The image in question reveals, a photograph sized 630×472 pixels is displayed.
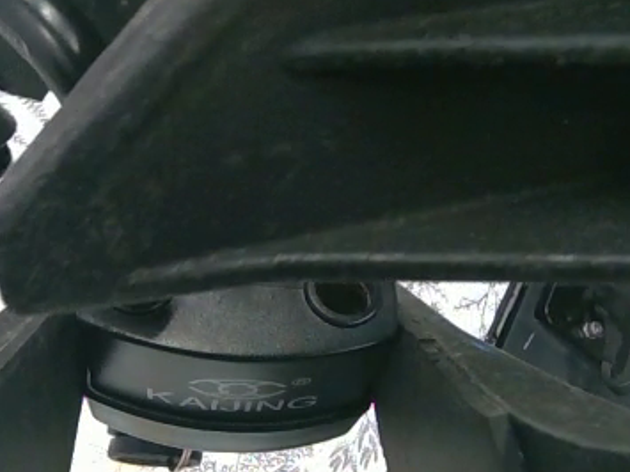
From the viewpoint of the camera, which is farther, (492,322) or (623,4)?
(492,322)

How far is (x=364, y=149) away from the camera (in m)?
0.07

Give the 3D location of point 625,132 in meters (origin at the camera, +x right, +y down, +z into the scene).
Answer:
(0.032, -0.011, 0.076)

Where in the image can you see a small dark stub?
(146, 446)

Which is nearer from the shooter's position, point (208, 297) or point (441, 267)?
point (441, 267)

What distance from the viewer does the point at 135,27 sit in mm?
58

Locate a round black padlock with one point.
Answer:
[233, 377]

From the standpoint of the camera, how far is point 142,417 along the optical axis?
11.4 centimetres

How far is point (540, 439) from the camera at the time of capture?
0.07m

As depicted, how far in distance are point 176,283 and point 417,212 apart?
0.03m

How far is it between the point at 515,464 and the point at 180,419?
5.9cm

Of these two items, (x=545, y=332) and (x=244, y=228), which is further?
(x=545, y=332)

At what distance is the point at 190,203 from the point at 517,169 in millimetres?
34

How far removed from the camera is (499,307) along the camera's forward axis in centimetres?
45.9

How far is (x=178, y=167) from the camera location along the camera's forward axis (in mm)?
61

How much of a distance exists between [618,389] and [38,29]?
0.48 metres

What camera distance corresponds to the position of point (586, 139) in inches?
2.95

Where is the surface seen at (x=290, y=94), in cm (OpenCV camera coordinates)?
(-0.2, -1.2, 6.1)

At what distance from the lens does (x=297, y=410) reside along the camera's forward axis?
115 millimetres
